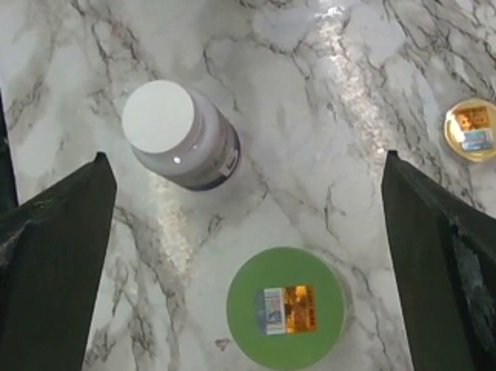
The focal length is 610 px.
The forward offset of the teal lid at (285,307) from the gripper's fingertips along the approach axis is 0.013 m.
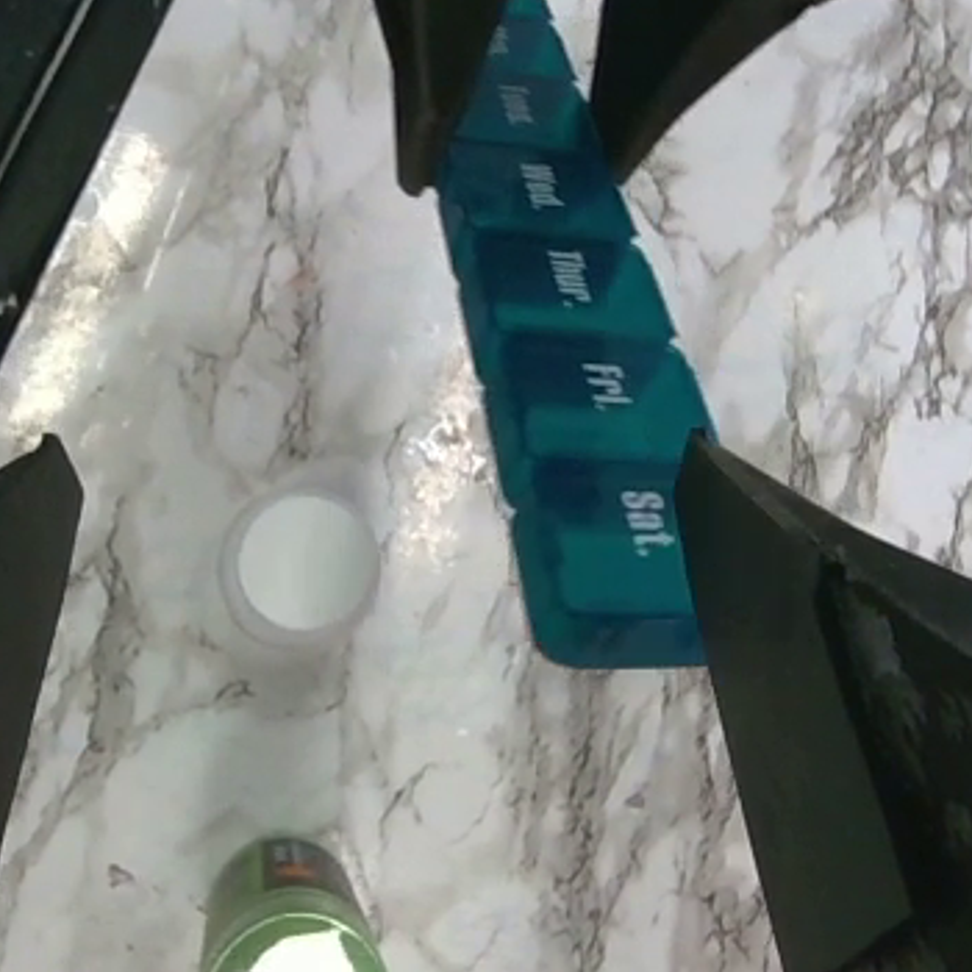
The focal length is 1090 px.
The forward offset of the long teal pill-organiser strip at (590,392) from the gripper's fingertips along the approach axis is 0.040 m.
